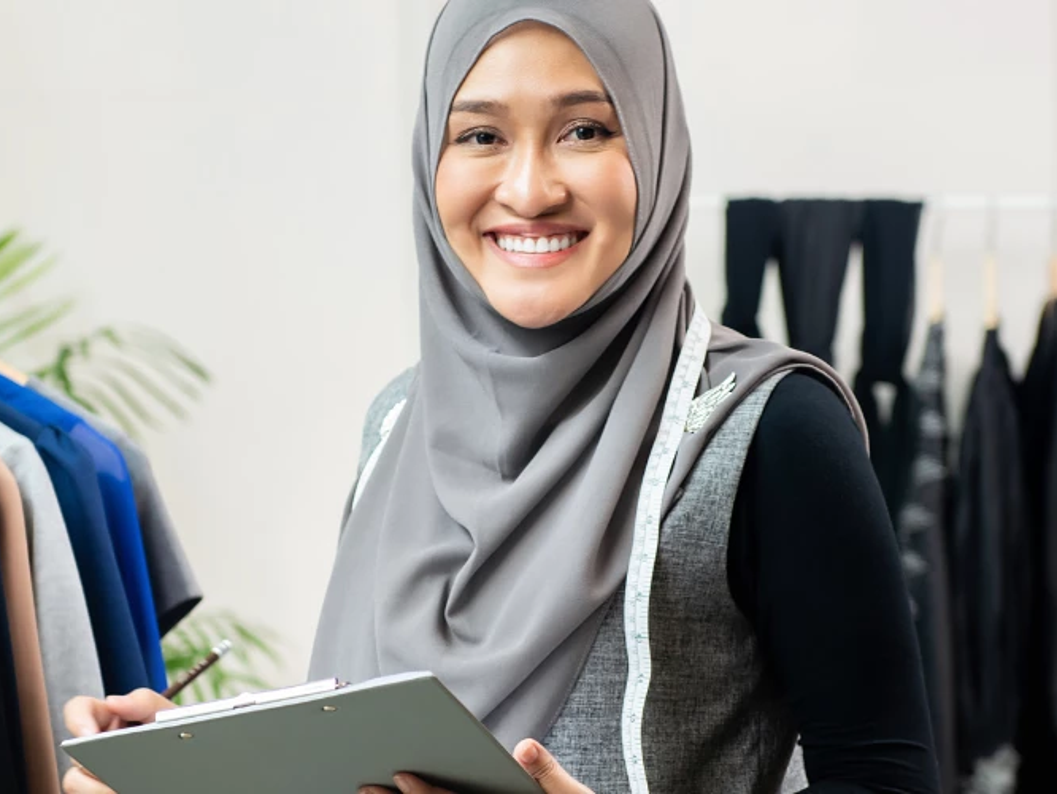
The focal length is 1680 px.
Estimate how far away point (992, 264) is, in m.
2.740
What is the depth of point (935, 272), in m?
2.748
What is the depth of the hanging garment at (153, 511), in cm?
172.4
